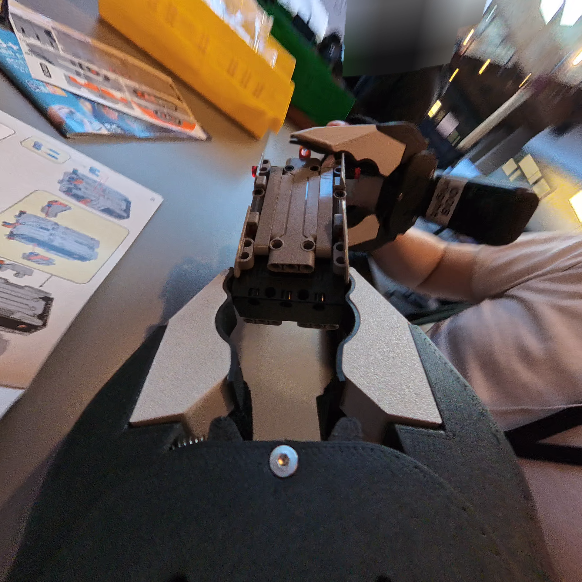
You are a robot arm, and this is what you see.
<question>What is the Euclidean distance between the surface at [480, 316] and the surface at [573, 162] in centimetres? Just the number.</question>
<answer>682.6</answer>
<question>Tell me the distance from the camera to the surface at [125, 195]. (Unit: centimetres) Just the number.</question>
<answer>21.4</answer>
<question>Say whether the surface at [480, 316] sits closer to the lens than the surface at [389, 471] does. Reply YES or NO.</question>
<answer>NO.</answer>
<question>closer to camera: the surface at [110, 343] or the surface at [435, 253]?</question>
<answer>surface at [110, 343]</answer>
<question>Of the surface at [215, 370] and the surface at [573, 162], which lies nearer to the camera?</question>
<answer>surface at [215, 370]</answer>
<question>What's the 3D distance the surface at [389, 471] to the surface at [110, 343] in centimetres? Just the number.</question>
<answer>16.8</answer>
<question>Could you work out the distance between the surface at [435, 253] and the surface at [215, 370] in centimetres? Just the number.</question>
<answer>43.3</answer>
